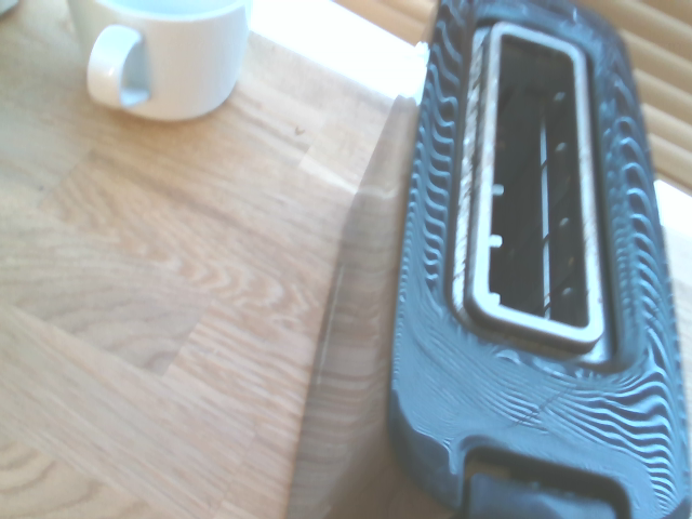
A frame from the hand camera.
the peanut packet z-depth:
Peanut packet not visible.
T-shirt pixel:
T-shirt not visible.
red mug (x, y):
Red mug not found.
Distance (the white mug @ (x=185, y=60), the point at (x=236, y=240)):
9 centimeters.
